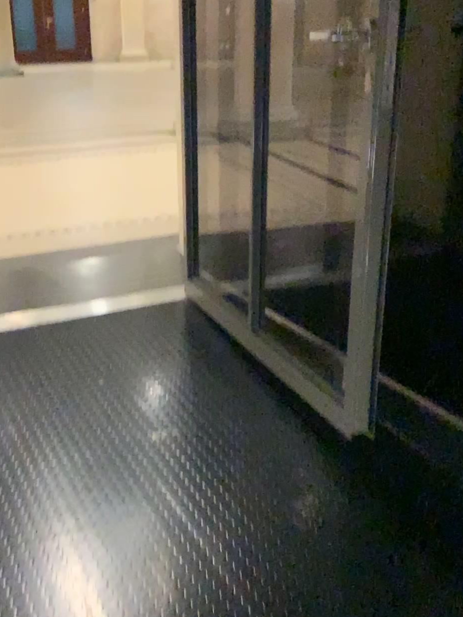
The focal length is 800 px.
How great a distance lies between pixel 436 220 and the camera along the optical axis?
7.02 feet

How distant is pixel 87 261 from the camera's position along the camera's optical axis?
12.3 feet

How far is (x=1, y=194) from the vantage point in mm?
4618

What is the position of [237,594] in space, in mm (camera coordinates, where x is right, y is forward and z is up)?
(15, 1767, -641)

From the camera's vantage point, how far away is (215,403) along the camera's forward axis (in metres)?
2.54

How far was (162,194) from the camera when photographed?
4.66 m

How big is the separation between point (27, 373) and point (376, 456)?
122cm

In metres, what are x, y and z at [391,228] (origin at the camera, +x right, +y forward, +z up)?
(0.44, 2.22, 0.22)

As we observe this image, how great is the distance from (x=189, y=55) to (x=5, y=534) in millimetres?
1957

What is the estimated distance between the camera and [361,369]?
2.09 metres

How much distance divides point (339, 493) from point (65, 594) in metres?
0.77

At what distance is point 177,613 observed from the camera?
169 centimetres

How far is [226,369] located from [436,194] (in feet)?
3.22

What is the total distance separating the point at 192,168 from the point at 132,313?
0.64m

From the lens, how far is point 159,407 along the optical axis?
99.0 inches

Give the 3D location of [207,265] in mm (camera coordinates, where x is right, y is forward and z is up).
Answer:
(-95, 3197, 173)

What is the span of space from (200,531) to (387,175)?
100 cm

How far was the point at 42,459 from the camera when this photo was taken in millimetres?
2212
